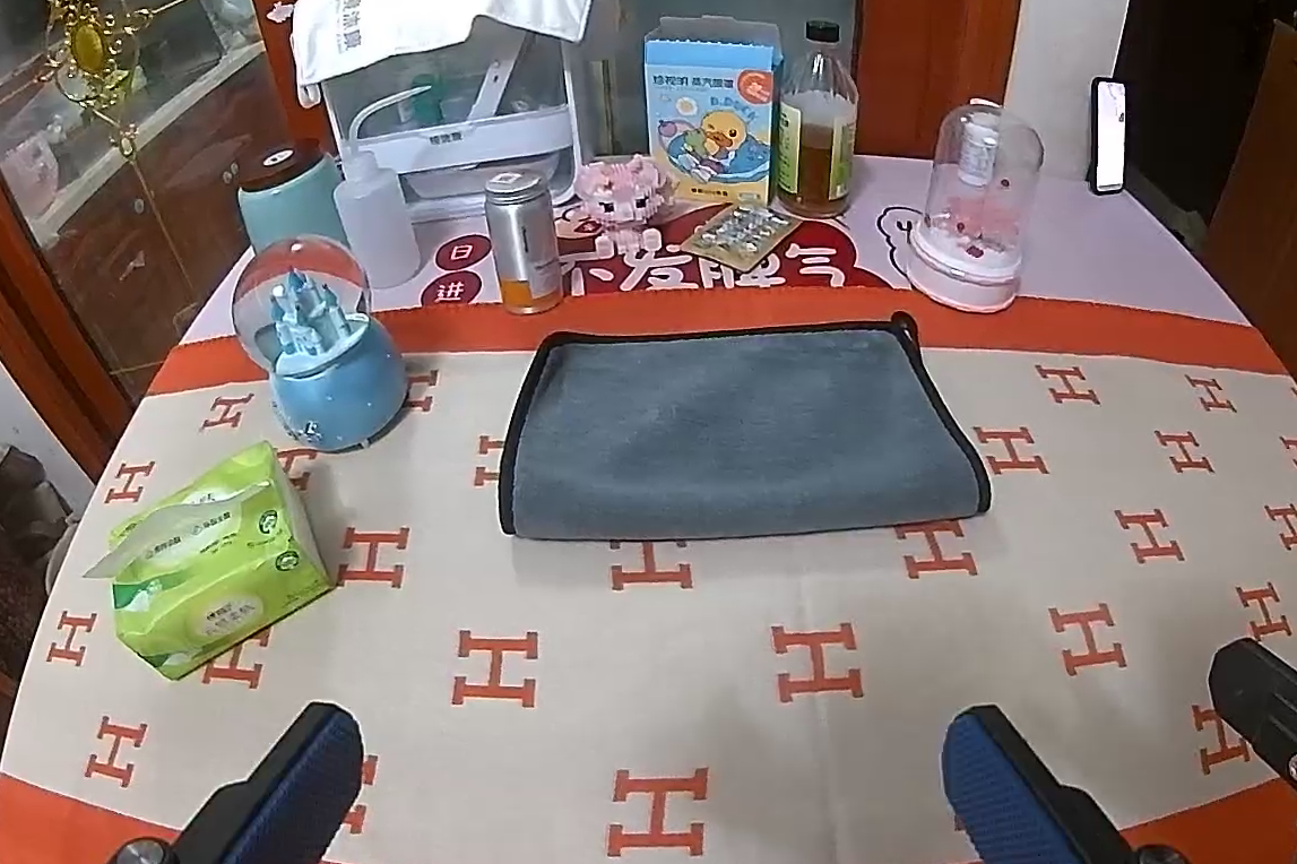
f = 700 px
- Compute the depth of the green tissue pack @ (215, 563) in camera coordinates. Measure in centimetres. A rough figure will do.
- About 34 centimetres.
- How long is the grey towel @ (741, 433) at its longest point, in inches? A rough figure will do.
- About 12 inches.
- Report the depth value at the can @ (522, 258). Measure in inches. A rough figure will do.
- About 20 inches.
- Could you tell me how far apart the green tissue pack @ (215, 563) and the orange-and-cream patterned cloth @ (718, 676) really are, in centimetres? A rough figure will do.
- About 29 centimetres.
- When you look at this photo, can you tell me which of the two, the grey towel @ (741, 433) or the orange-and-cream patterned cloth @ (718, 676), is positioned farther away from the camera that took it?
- The grey towel.
